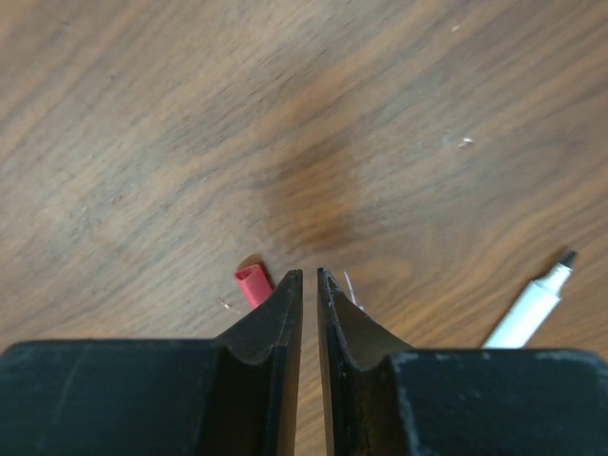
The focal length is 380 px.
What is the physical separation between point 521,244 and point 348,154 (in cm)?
9.0

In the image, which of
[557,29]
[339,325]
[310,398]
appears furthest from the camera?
[310,398]

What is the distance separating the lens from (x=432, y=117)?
146 mm

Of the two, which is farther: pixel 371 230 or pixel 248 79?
pixel 371 230

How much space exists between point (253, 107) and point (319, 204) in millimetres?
47

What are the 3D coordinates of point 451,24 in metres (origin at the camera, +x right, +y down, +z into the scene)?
(0.051, -0.076, 0.134)

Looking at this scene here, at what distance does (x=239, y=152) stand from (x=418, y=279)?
0.099 metres

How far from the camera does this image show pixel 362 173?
0.508ft

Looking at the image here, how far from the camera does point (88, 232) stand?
0.538 feet

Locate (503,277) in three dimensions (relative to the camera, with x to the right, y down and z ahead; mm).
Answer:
(90, 21, 175)

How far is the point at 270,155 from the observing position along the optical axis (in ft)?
0.498

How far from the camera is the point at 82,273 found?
0.172 m

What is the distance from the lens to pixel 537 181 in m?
0.157

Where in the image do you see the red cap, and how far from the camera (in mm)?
(253, 284), 168 mm

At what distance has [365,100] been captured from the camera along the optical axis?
0.144 metres

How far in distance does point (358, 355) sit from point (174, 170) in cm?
11.6

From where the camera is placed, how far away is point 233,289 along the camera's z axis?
176 mm
